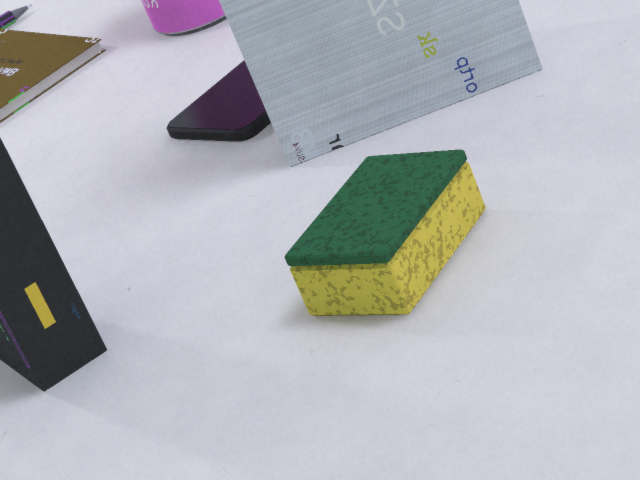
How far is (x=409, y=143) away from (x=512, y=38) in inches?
3.18

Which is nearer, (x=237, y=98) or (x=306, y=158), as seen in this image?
(x=306, y=158)

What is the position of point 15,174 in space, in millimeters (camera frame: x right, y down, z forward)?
(-145, -31, 914)

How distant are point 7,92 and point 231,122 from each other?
0.812ft

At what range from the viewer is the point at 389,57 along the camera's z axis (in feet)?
3.425

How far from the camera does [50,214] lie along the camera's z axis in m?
1.135

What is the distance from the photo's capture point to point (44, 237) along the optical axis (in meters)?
0.930

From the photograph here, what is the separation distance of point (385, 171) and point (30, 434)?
8.37 inches

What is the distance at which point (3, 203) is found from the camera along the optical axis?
0.914 metres

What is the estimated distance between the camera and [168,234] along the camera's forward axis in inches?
41.42

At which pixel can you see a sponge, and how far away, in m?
(386, 234), 0.881 m

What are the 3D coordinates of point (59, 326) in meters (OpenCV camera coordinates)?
(-0.128, 0.042, 0.945)

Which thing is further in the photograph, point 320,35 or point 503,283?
point 320,35

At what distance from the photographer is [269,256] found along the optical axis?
3.233 feet

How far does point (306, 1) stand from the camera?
1025 mm

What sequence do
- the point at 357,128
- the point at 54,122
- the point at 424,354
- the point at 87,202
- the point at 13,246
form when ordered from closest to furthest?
the point at 424,354, the point at 13,246, the point at 357,128, the point at 87,202, the point at 54,122

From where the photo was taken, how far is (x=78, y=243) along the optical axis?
3.560ft

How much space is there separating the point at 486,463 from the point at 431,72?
1.110 ft
